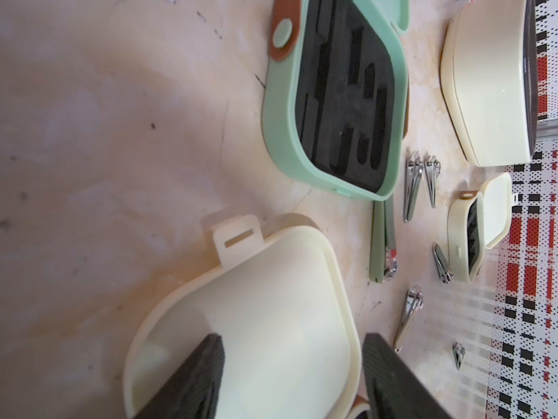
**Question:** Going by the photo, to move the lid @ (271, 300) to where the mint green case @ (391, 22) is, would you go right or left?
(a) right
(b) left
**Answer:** a

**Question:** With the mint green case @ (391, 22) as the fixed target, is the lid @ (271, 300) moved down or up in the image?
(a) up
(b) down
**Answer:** a

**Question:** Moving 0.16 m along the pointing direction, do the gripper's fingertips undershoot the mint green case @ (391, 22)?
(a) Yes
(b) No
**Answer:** b

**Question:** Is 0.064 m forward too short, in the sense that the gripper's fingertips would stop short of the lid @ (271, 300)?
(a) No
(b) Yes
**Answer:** a

